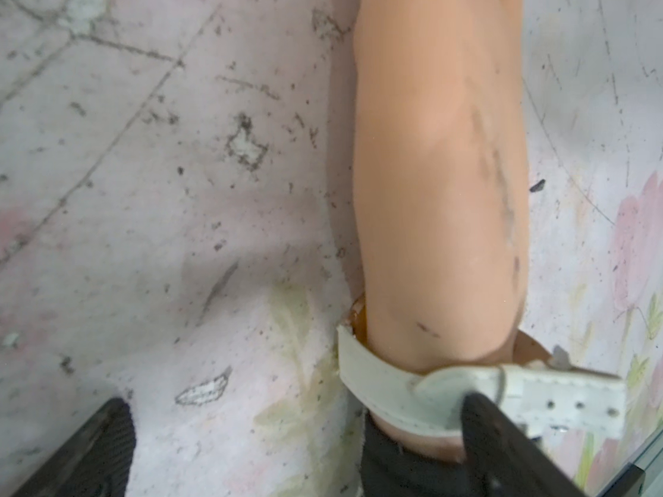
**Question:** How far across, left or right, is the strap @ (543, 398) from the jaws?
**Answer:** Right: 54 mm

